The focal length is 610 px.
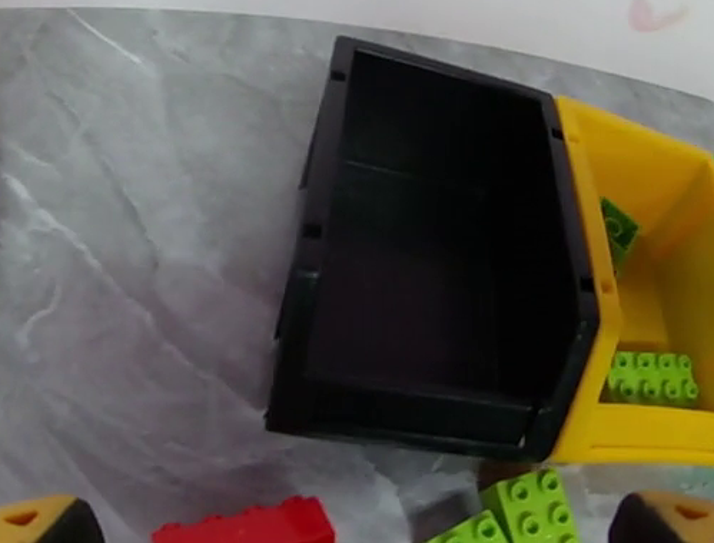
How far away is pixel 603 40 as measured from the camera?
0.459 meters

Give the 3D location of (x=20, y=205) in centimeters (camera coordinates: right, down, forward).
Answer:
(-17.5, -3.2, 27.5)

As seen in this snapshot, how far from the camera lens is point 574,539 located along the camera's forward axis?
226 millimetres

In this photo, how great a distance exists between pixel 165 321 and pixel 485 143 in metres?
0.198

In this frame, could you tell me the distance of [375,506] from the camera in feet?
0.789

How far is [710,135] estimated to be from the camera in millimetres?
484

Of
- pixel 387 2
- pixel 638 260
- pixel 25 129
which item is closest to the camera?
pixel 25 129

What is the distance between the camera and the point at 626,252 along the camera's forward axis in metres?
0.326

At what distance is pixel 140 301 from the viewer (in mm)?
266

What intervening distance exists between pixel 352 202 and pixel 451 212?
0.058 metres

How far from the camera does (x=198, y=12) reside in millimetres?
393

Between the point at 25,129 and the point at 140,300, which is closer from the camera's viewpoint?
the point at 140,300

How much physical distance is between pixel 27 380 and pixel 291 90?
0.772ft

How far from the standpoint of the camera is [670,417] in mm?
248

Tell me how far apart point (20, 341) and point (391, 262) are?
187mm

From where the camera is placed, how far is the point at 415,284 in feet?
1.004

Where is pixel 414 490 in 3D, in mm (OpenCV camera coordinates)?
(25, 95, 248)

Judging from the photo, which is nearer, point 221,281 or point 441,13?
point 221,281

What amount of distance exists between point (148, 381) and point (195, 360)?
0.078 feet

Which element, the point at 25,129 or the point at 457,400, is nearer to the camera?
the point at 457,400

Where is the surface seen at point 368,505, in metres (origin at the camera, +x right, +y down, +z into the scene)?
(0.005, 0.099, 0.240)

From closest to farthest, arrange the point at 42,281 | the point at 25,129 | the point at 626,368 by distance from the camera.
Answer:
the point at 42,281 < the point at 626,368 < the point at 25,129

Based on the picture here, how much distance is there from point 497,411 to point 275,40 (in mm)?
291
